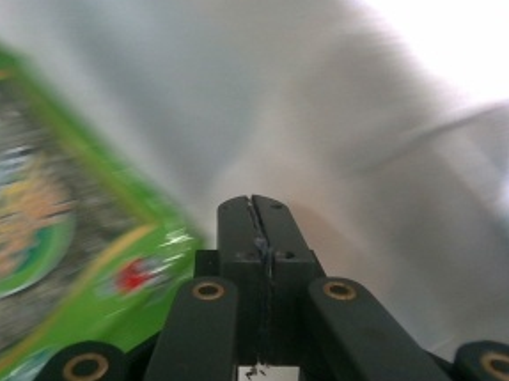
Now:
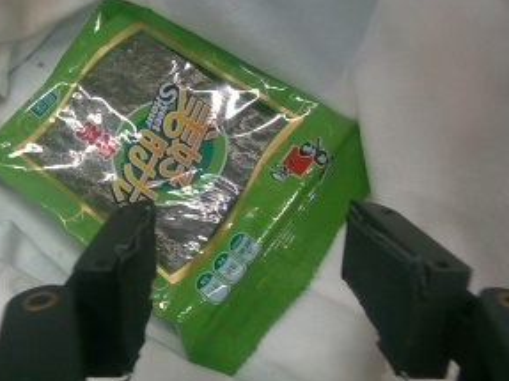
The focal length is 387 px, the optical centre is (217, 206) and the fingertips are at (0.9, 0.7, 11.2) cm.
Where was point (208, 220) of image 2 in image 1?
[16, 325]
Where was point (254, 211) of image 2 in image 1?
[70, 325]
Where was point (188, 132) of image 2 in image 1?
[28, 210]
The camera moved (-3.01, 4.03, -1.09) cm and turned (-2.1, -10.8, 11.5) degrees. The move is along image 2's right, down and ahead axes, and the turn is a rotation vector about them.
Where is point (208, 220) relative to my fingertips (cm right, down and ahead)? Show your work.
In image 1: (16, 325)
Lens distortion: small
Without the rotation = (16, 325) rotated by (2.1, 10.8, -11.5) degrees = (126, 330)
Disparity in y = 330 − 220 = 110 px
Pixels from centre = 330 − 206 = 124 px
Depth = (focal length × move down − pixels from centre × move ahead) ÷ disparity = (387 × 4.03 − 124 × (-1.09)) ÷ 110 = (1559.61 − (-135.16)) ÷ 110 = 1694.77 ÷ 110 = 15.4 cm
Right of the camera = (x − centre x) × depth ÷ focal length = (208 − 217) × 15.4 ÷ 387 = -0.4 cm
Down from the camera = (y − centre y) × depth ÷ focal length = (220 − 206) × 15.4 ÷ 387 = 0.6 cm
Offset = (right, down, depth) − fingertips = (-0.4, 0.6, 15.4) − (0.9, 0.7, 11.2) = (-1.3, -0.1, 4.2) cm
Between the fingers? no
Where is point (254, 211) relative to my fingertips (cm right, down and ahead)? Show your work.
In image 1: (70, 325)
Lens distortion: small
Without the rotation = (70, 325) rotated by (2.1, 10.8, -11.5) degrees = (173, 323)
Disparity in y = 323 − 211 = 112 px
Pixels from centre = 323 − 206 = 117 px
Depth = (focal length × move down − pixels from centre × move ahead) ÷ disparity = (387 × 4.03 − 117 × (-1.09)) ÷ 112 = (1559.61 − (-127.53)) ÷ 112 = 1687.14 ÷ 112 = 15.1 cm
Right of the camera = (x − centre x) × depth ÷ focal length = (254 − 217) × 15.1 ÷ 387 = 1.4 cm
Down from the camera = (y − centre y) × depth ÷ focal length = (211 − 206) × 15.1 ÷ 387 = 0.2 cm
Offset = (right, down, depth) − fingertips = (1.4, 0.2, 15.1) − (0.9, 0.7, 11.2) = (0.5, -0.5, 3.9) cm
Between the fingers? no
